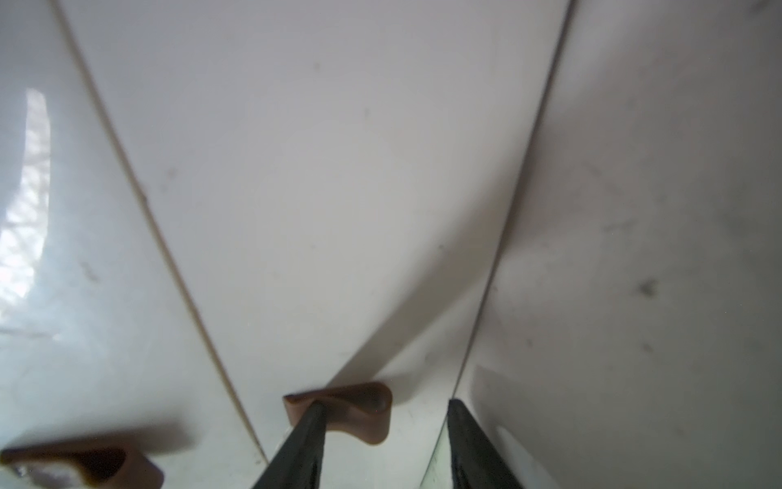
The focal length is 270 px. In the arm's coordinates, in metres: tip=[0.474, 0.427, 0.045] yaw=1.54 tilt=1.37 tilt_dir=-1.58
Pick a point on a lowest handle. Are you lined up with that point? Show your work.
Lowest handle: pixel (364, 411)
Spot straight below the gripper: (385, 411)
Gap right in the image ≈ 0.000 m
Gap up in the image ≈ 0.002 m
Image right, in the arm's axes = (cos(yaw), sin(yaw)) = (cos(1.54), sin(1.54)) = (0.031, 1.000)
Image up, in the arm's axes = (-sin(yaw), cos(yaw)) = (-1.000, 0.031)
Move = gap right × image right + gap up × image up = 0.000 × (0.031, 1.000) + 0.002 × (-1.000, 0.031) = (-0.002, 0.000) m
New position = tip + move = (0.474, 0.427) + (-0.002, 0.000) = (0.472, 0.427) m
Length of the move = √((-0.002)² + 0.000²) = 0.002 m
Lined up (within 0.02 m)? 0.002 < 0.02, so yes
